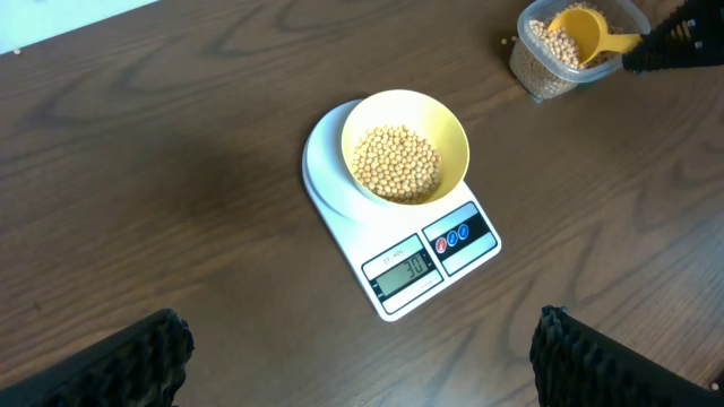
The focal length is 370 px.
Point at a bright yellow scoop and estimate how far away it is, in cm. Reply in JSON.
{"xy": [582, 22], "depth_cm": 42.4}
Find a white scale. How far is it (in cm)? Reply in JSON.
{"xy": [413, 248], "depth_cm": 37.0}
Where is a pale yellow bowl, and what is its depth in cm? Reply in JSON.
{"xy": [396, 107], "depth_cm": 38.0}
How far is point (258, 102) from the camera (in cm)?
42.9
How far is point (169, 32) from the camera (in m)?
0.448
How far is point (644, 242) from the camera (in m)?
0.425
